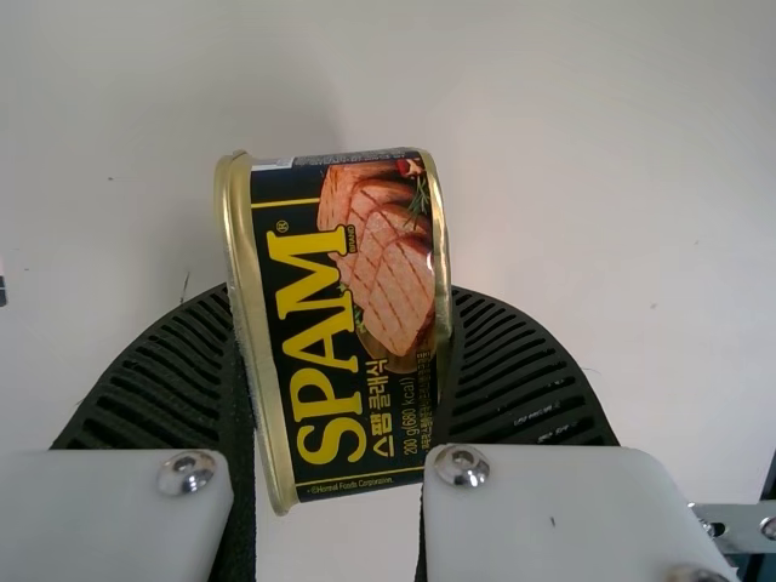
**Question:** Does the can surpass 0.09 m in width? Answer in JSON.
**Answer:** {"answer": false}

**Question:** How long does the can measure from end to end? (in meters) Answer in JSON.
**Answer:** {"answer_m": 0.080}

**Question:** Looking at this photo, what's the depth of the can? (in meters) Answer in JSON.
**Answer:** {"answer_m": 0.102}

